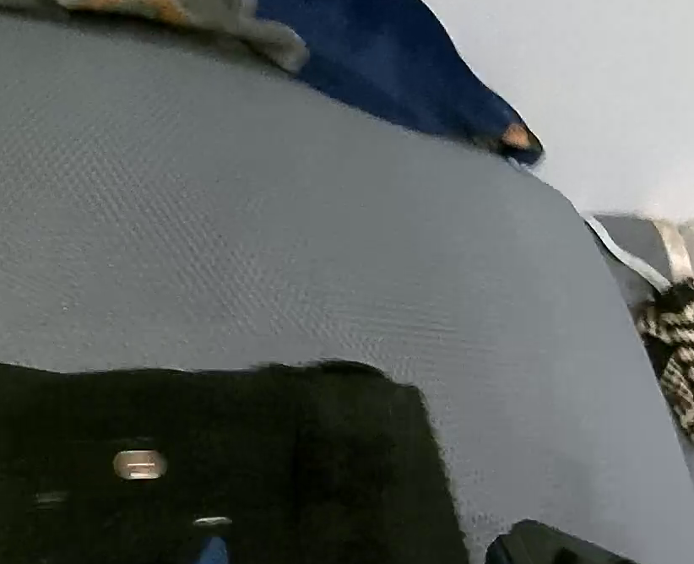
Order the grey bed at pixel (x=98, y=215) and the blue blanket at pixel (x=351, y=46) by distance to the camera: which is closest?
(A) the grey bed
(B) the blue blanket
(A)
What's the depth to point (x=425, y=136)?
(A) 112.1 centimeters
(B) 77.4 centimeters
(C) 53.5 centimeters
(C)
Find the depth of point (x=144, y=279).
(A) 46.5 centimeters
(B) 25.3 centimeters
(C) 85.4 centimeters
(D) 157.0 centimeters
(B)
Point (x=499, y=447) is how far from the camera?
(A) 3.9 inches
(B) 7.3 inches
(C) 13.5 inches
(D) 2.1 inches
(C)
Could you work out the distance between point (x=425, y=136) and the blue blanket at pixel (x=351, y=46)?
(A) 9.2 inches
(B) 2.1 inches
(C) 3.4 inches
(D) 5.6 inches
(D)
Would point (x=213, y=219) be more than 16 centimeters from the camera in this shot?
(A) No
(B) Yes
(B)
